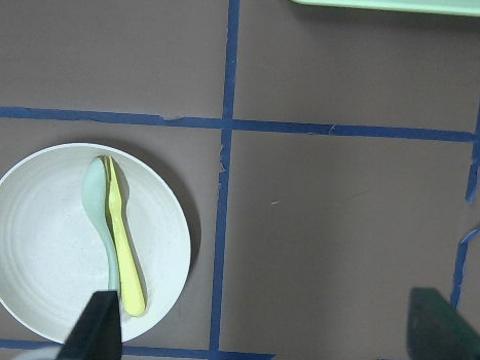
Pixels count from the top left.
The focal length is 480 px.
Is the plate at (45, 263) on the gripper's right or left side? From what I can see, left.
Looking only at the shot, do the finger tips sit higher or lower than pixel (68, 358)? The finger tips are higher in the shot.
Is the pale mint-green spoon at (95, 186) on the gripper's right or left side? From what I can see, left.
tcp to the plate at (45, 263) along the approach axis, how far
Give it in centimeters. 31cm ahead.
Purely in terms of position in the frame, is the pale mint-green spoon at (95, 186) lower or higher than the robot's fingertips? The pale mint-green spoon at (95, 186) is higher in the frame.
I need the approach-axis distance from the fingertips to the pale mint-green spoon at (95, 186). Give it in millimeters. About 290mm along the axis.
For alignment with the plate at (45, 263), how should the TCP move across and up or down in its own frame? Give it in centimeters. It's 20cm to the left and 11cm down.
